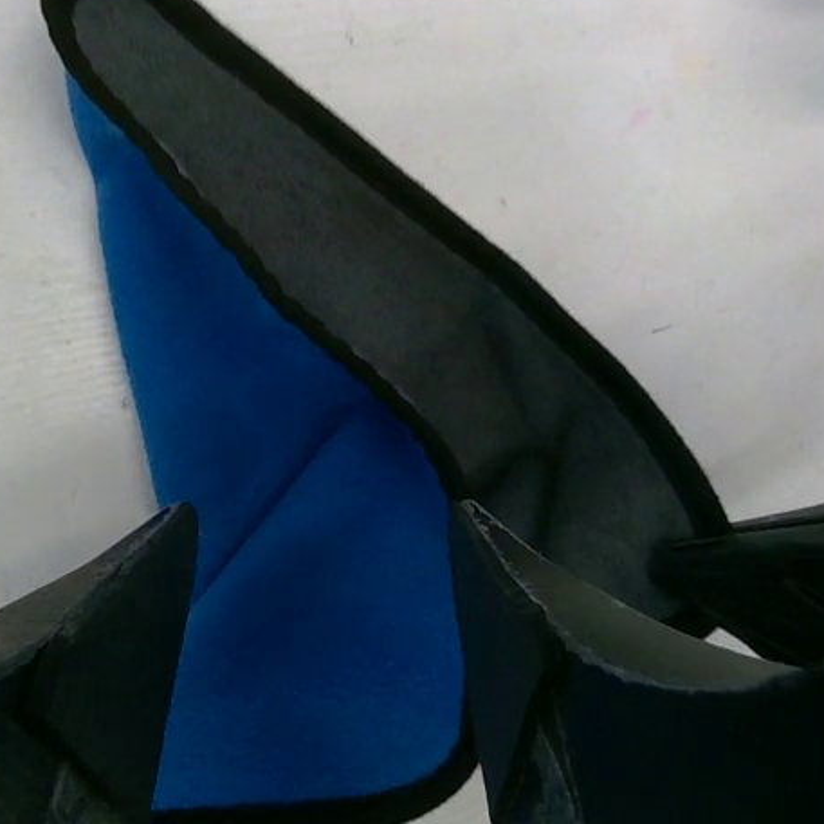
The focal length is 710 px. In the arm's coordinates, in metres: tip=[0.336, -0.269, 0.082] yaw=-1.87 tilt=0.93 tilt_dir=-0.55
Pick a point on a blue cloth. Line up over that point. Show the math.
Blue cloth: at (321, 680)
Where the gripper would land: (266, 490)
Gap right in the image ~ 0.009 m
Gap up in the image ~ -0.047 m
Image right, in the arm's axes = (cos(yaw), sin(yaw)) = (cos(-1.87), sin(-1.87)) = (-0.295, -0.956)
Image up, in the arm's axes = (-sin(yaw), cos(yaw)) = (0.956, -0.295)
Move = gap right * image right + gap up * image up = 0.009 * (-0.295, -0.956) + (-0.047) * (0.956, -0.295) = (-0.048, 0.005) m
Target = tip + move = (0.336, -0.269) + (-0.048, 0.005) = (0.288, -0.264) m
Length of the move = sqrt((-0.048)**2 + 0.005**2) = 0.048 m
Lined up before moving (within 0.02 m)? 0.048 >= 0.02, so no
